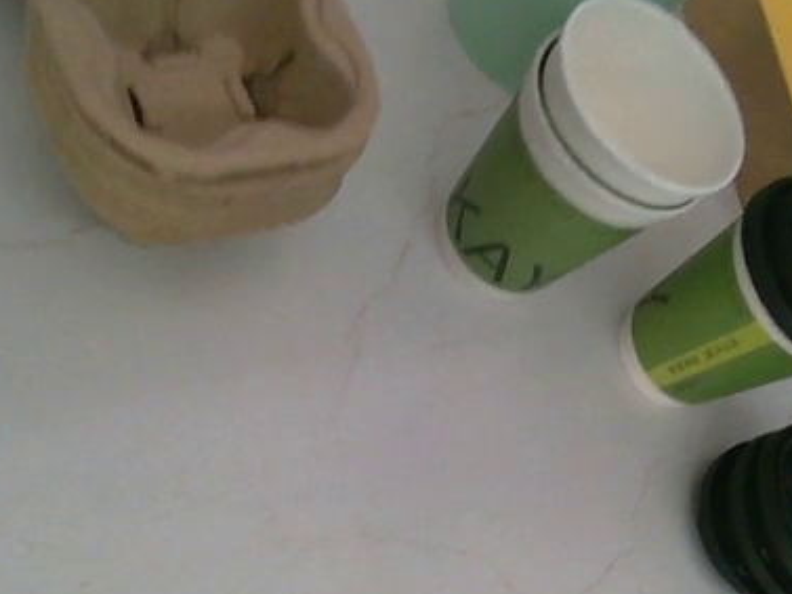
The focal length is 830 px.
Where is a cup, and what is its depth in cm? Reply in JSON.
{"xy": [620, 129], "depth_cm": 31.0}
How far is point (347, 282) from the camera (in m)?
0.372
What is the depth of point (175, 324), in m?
0.329
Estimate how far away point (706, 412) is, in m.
0.455
